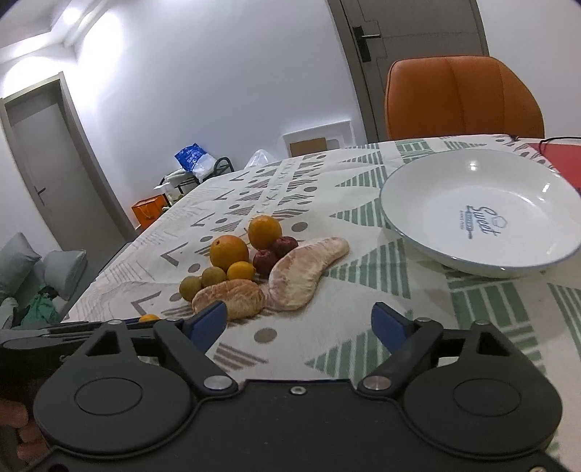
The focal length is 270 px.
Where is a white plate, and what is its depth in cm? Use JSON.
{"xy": [487, 212], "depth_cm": 22.2}
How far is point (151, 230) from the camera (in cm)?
46.2
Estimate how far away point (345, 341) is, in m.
0.172
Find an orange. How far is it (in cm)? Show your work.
Pixel: (265, 230)
Endpoints: (250, 243), (274, 219)
Size in pixels = sqrt((274 - 250)^2 + (243 - 219)^2) = 34 px
Real size ≈ 3.6 cm
Depth = focal length * real size / size in pixels = 270 * 3.6 / 34 = 28.6 cm
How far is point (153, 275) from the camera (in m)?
0.321
